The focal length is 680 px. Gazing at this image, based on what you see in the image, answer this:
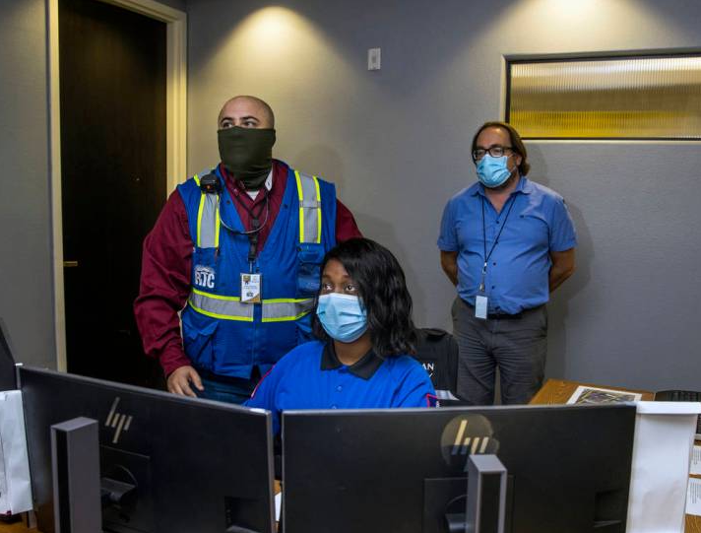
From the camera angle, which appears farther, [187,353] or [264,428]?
[187,353]

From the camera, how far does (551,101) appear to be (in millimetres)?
3545

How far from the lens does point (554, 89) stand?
3.53 metres

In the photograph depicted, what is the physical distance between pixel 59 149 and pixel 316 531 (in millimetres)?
2862

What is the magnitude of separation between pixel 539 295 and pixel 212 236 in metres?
1.54

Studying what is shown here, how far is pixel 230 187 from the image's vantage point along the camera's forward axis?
2330 millimetres

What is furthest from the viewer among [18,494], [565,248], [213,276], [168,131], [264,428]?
[168,131]

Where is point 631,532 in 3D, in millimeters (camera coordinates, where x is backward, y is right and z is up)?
(-1165, 486, -460)

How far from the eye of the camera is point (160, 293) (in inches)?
88.8

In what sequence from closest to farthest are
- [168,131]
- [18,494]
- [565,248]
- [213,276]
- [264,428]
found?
1. [264,428]
2. [18,494]
3. [213,276]
4. [565,248]
5. [168,131]

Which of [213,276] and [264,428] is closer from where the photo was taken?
[264,428]

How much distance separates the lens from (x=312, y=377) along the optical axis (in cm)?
170

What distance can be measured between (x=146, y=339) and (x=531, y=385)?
5.65 ft

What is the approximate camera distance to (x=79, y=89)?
3486mm

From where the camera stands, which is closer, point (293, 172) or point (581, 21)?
point (293, 172)

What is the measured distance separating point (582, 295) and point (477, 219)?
77cm

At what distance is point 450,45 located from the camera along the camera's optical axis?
364 centimetres

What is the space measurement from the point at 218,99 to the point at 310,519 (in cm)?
355

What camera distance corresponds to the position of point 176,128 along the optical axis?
4.17 metres

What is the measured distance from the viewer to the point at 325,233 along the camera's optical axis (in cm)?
236

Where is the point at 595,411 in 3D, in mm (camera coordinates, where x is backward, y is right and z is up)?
(-1036, 374, -222)

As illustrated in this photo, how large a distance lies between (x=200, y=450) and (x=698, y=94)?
3.17m

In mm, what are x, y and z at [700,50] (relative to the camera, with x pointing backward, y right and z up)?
(-3252, 1648, 1014)
